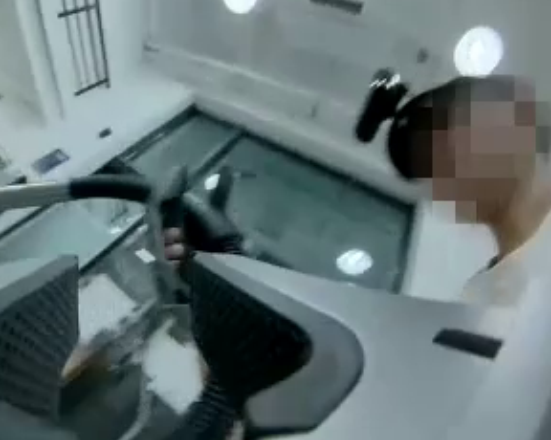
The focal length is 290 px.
### Judging by depth only, is pixel (175, 83) nearer to the viewer than pixel (88, 60)?
no

### What's the z-distance of pixel (276, 16) from the camera? Tell me briefly.
Roughly 12.3ft from the viewpoint.

### Which is farther from the spot the photo was taken from, pixel (326, 54) or pixel (87, 25)? Tell me briefly.
Pixel (326, 54), by depth.

